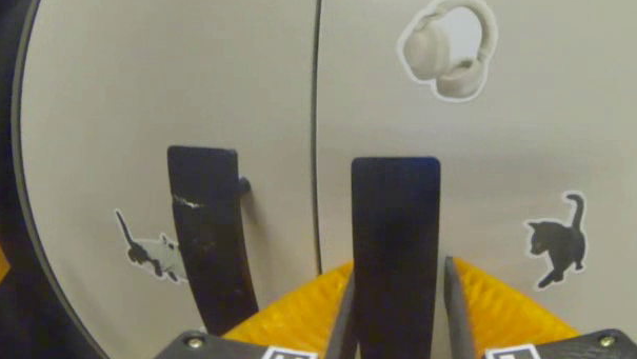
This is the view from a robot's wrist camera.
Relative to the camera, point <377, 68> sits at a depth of 11.7 centimeters.
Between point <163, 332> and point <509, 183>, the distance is 21.1 centimeters.
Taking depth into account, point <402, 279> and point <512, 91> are 9.2 centimeters apart.
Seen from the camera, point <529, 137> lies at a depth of 11.0 centimeters.
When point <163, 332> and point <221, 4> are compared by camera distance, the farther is point <163, 332>.
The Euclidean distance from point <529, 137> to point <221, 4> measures 14.5 centimeters.
